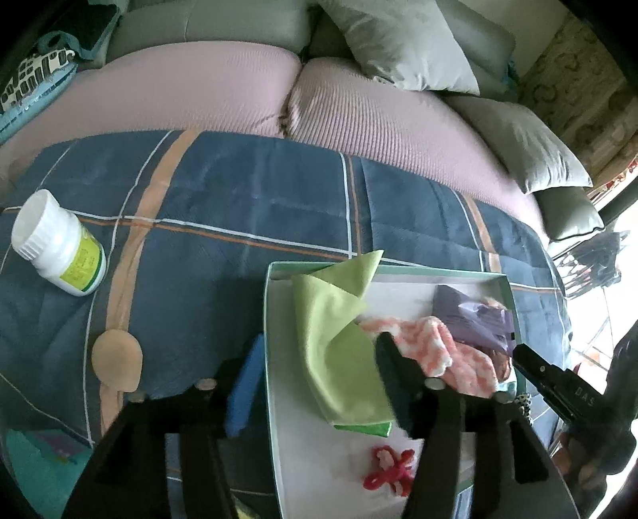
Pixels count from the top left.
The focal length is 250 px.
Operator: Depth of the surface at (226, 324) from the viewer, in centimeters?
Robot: The surface at (226, 324) sits about 17.2 cm away.
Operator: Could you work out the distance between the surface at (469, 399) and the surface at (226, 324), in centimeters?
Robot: They're about 16.2 cm apart.
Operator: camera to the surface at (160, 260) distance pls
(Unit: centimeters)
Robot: Approximately 17.3 cm.
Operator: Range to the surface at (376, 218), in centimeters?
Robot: 24.8 cm or so.
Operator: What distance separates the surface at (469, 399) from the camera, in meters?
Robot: Maybe 0.068 m.
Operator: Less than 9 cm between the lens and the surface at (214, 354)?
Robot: No
